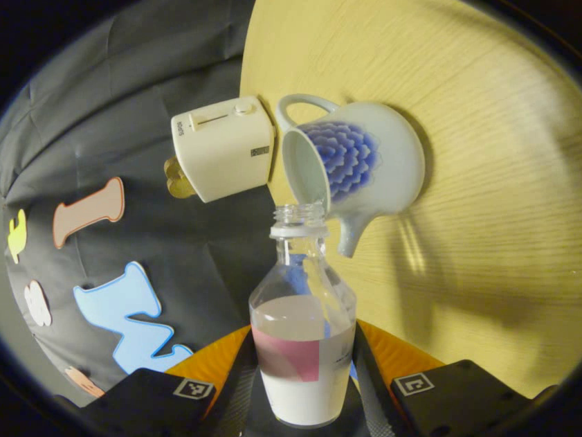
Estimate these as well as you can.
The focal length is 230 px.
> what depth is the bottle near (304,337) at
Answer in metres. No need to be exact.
0.09 m from the camera.
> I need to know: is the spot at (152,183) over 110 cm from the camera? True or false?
false
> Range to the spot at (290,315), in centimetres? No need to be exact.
Approximately 10 cm.
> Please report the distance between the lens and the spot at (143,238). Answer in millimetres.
It's 462 mm away.
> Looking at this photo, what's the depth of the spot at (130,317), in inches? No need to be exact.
Roughly 16 in.
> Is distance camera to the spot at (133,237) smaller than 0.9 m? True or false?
true
